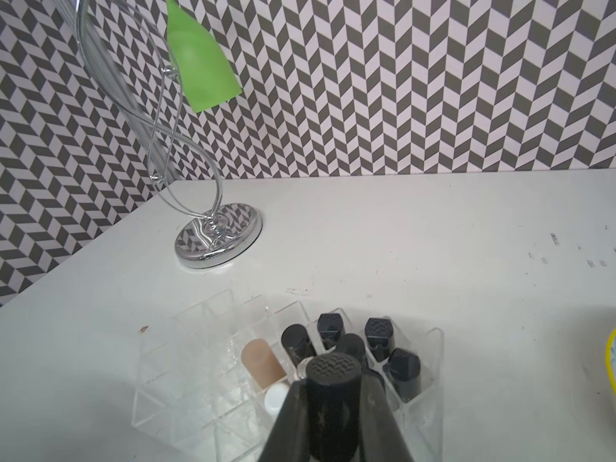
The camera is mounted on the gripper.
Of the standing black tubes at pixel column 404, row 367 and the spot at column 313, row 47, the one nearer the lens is the standing black tubes at pixel column 404, row 367.
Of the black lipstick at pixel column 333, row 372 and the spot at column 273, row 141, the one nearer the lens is the black lipstick at pixel column 333, row 372.
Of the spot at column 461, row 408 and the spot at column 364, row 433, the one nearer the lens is the spot at column 364, row 433.
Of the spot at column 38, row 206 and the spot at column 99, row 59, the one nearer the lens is the spot at column 38, row 206.
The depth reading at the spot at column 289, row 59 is 47.4 cm.
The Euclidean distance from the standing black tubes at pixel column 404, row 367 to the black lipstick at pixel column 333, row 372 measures 9.6 cm.
